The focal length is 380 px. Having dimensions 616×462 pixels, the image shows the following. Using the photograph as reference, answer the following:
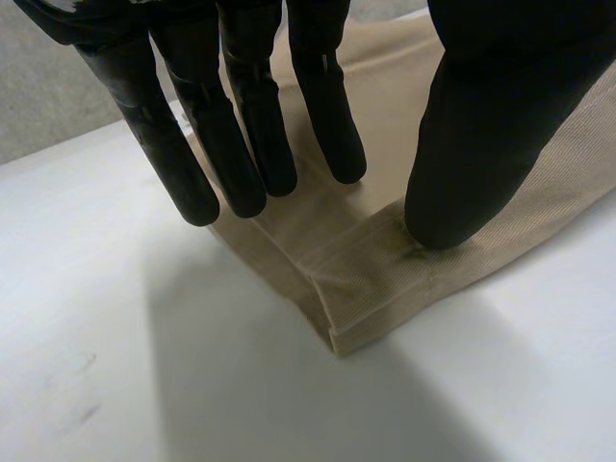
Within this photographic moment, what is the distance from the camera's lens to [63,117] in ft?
1.891

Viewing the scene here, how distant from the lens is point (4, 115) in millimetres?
546

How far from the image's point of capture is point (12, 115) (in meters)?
0.550

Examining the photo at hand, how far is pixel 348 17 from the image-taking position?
69.4cm

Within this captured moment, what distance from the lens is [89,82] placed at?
57.1cm

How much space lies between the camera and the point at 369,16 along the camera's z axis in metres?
0.710

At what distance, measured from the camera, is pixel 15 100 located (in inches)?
21.44

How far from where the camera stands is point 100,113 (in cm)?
59.5

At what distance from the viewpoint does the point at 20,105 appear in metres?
0.549
